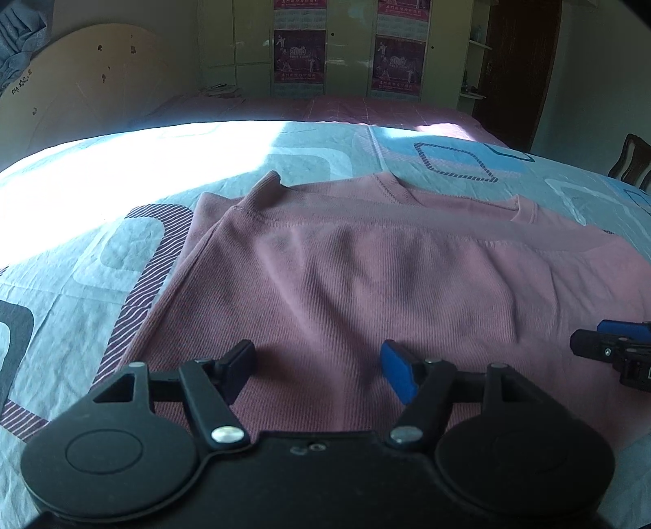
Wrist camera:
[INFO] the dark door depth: 195cm
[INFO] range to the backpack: backpack not visible
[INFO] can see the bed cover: true
